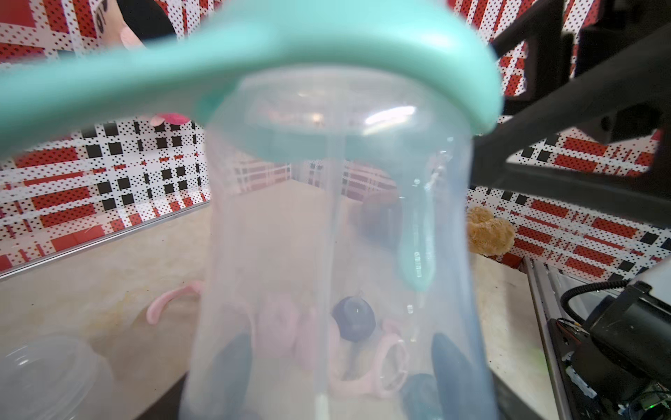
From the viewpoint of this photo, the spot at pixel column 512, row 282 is 0.50 meters away.
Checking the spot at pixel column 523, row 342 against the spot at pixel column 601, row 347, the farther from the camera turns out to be the spot at pixel column 523, row 342.
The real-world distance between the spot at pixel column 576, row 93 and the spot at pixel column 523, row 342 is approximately 0.45 meters.
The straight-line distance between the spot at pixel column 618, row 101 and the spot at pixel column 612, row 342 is 0.36 meters.
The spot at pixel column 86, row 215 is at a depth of 0.45 meters.
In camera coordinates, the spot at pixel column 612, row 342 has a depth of 0.27 meters.
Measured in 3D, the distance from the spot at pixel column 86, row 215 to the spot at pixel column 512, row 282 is 0.86 meters.
